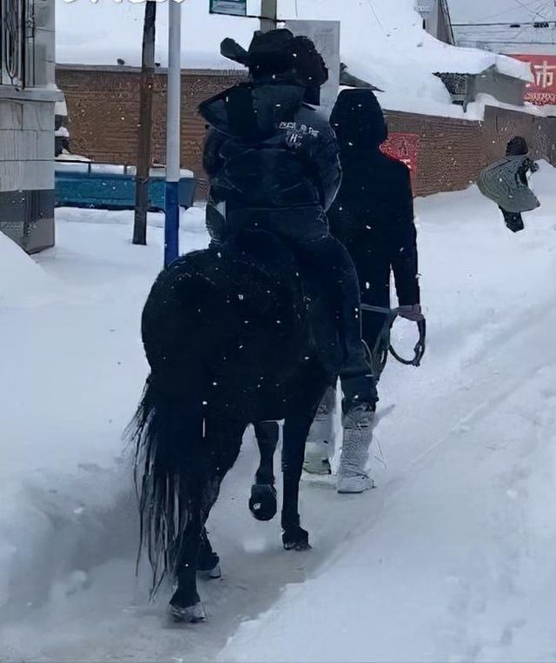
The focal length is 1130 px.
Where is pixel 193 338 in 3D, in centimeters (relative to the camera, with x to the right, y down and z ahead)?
(-31, 3, 415)

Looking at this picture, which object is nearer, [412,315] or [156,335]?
[156,335]

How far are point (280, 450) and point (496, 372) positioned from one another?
269cm

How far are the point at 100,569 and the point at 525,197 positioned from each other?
7277 millimetres

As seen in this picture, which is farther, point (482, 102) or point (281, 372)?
point (482, 102)

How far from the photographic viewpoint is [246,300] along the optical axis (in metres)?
4.26

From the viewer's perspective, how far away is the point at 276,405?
479cm

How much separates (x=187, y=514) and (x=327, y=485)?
1.89 meters

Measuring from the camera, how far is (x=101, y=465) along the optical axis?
5332mm

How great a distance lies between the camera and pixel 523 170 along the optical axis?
35.5ft

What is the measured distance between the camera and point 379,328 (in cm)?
604

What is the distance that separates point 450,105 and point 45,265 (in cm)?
2309

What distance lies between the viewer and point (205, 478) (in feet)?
13.9

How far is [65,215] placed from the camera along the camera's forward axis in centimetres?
2019

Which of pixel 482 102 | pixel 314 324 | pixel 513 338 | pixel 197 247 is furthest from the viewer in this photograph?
pixel 482 102

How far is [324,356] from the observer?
4.97m

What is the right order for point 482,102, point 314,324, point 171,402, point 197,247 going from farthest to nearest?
1. point 482,102
2. point 197,247
3. point 314,324
4. point 171,402

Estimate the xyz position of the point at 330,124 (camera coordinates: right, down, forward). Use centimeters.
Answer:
(25, -97, 531)

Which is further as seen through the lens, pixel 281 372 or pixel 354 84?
pixel 354 84

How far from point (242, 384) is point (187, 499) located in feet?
1.60

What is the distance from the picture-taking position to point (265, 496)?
505cm

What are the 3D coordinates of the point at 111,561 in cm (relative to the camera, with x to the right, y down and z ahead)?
(-71, 98, 482)

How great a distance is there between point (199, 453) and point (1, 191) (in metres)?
8.83
